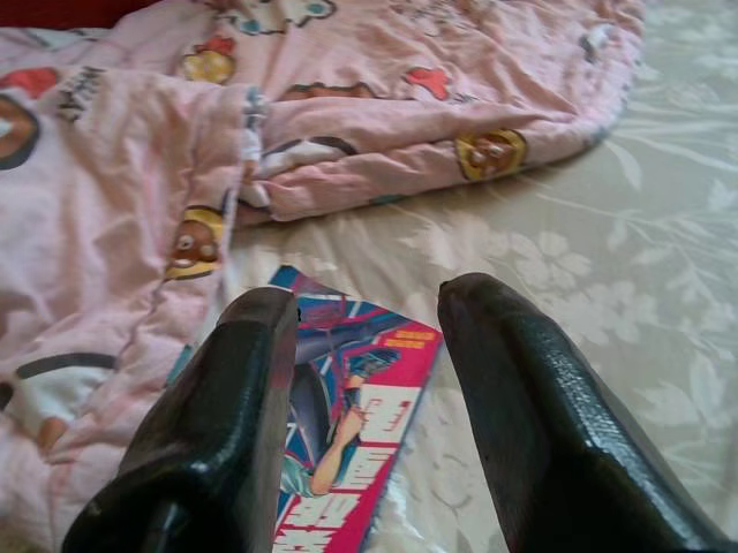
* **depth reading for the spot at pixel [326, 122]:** 46 cm.
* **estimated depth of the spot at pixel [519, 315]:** 7 cm.
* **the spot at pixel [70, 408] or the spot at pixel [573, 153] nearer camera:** The spot at pixel [70, 408].
